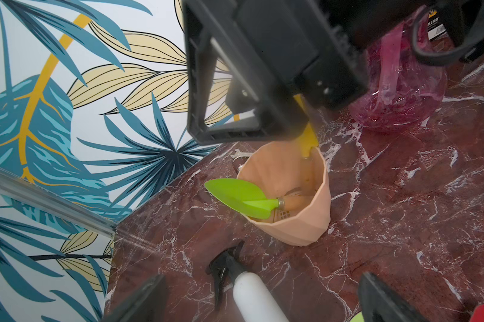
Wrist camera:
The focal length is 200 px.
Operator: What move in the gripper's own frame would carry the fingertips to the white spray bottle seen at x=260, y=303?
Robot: Left by 0.1 cm, down by 19.3 cm, forward by 10.5 cm.
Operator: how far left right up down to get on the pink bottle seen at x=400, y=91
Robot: Right by 23.5 cm, up by 4.2 cm.
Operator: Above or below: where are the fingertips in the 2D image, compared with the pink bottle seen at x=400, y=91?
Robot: Below.
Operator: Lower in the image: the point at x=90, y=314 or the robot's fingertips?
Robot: The point at x=90, y=314.
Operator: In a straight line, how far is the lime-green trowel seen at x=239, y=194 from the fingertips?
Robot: ~20.0 cm.
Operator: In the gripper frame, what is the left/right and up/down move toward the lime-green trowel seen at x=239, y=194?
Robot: Left by 3.2 cm, down by 7.6 cm.
